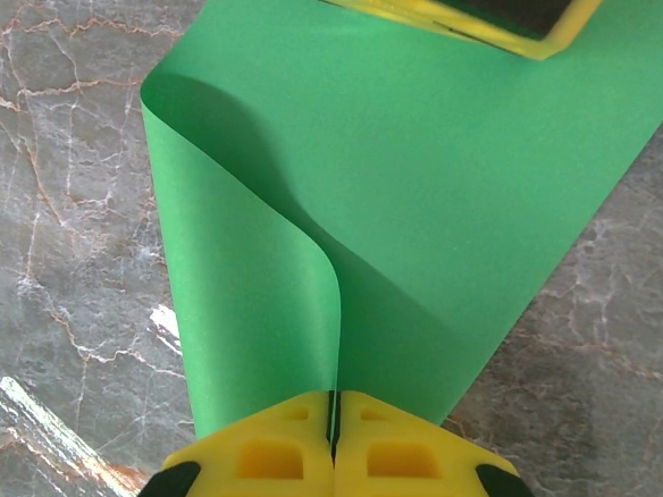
the surface at (368, 30) distance to camera (cm):
9.1
Euclidean distance the surface at (379, 292) to the surface at (452, 323) (cm):
1.6
the surface at (379, 292) range from camera (cm):
9.1
closer one (the surface at (87, 131), the surface at (452, 323)):
surface at (452, 323)
distance from camera to the surface at (118, 339) (cm):
11.1
